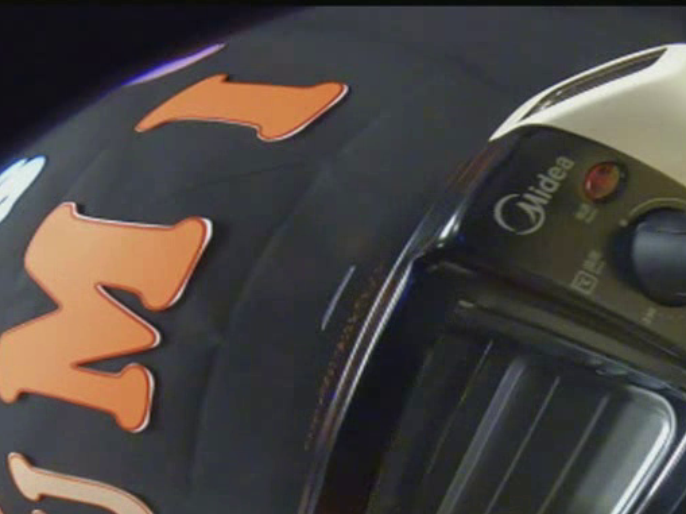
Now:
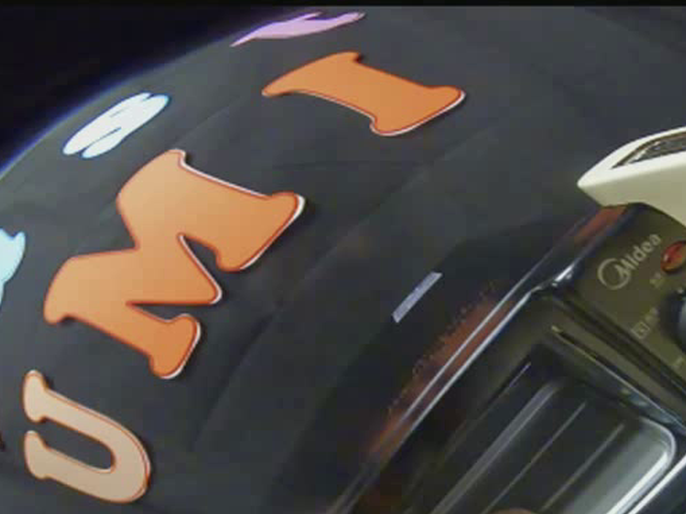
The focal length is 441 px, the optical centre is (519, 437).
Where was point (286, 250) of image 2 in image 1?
[209, 277]
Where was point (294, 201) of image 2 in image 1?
[201, 226]
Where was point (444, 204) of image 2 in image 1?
[359, 192]
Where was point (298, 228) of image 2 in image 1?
[214, 252]
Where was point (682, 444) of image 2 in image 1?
[682, 409]
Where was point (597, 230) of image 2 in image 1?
[482, 166]
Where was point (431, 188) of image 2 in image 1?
[342, 179]
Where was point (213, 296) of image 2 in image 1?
[152, 339]
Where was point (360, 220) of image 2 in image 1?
[277, 229]
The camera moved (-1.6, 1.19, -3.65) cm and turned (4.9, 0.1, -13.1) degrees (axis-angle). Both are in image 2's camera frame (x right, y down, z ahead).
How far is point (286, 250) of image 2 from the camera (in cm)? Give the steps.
Same point in image 1: (209, 277)
Lens distortion: too large to triangulate
Estimated depth ≈ 42.7 cm
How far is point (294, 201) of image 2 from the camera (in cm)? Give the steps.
Same point in image 1: (201, 226)
Lens distortion: too large to triangulate
Estimated depth ≈ 39.5 cm
